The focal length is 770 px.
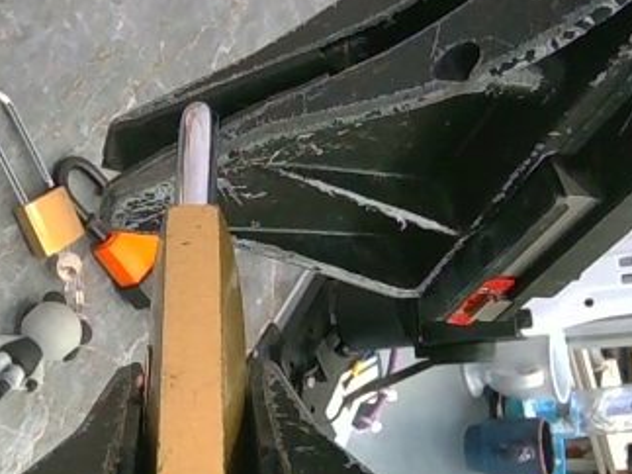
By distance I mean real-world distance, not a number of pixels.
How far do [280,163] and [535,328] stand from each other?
0.39 metres

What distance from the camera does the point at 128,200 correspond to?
0.547ft

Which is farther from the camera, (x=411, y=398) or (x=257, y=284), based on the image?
(x=411, y=398)

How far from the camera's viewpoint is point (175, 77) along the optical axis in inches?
18.73

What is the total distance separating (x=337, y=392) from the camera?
592 mm

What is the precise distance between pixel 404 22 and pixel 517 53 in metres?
0.03

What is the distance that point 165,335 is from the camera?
0.10 metres

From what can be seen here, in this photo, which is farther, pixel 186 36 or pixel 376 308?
pixel 376 308

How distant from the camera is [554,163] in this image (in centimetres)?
16.3

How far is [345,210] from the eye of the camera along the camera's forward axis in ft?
0.61

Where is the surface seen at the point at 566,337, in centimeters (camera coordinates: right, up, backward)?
(28.0, -11.6, -90.4)

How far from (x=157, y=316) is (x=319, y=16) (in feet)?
0.28

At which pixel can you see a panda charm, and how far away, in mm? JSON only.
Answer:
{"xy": [30, 345], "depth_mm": 318}

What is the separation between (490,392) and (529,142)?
2.640ft

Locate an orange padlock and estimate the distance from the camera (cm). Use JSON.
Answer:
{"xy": [126, 255], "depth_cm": 38.1}

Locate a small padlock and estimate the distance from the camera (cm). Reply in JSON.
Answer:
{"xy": [45, 214], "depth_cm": 34.4}

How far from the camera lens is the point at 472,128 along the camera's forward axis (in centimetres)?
17.5

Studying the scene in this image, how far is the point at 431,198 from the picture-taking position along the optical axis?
7.16 inches

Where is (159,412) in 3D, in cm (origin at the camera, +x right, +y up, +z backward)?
(-2.0, -2.2, -9.5)
